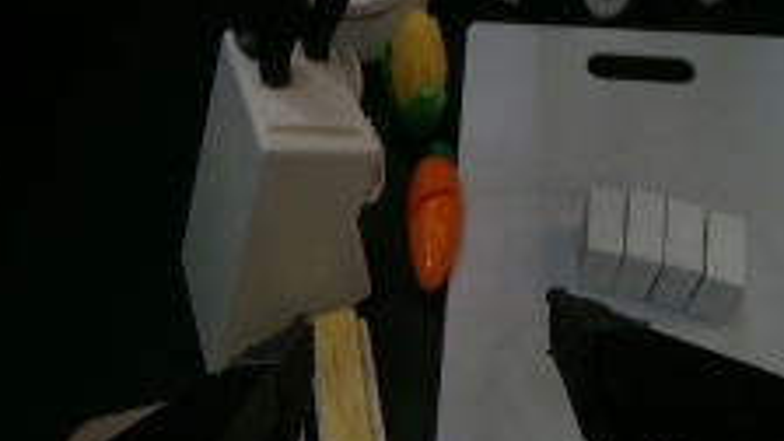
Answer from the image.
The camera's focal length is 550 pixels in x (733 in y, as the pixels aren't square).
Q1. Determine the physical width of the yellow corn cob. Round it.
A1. approx. 4 centimetres

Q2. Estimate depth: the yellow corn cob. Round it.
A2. approx. 37 centimetres

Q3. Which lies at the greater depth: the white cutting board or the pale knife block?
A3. the white cutting board

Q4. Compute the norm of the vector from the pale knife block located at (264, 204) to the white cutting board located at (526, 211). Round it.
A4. approx. 18 centimetres

